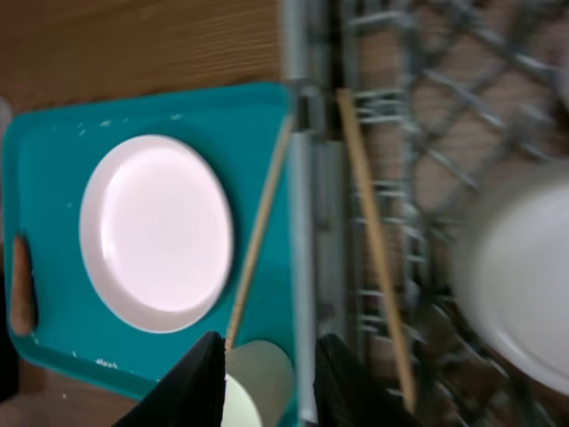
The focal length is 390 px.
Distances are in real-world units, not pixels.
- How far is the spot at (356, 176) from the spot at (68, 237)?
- Around 0.348 m.
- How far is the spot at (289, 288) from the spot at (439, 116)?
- Around 0.173 m.
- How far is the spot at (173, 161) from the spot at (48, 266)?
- Around 0.236 m.
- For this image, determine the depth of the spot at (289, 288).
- Around 0.321 m.
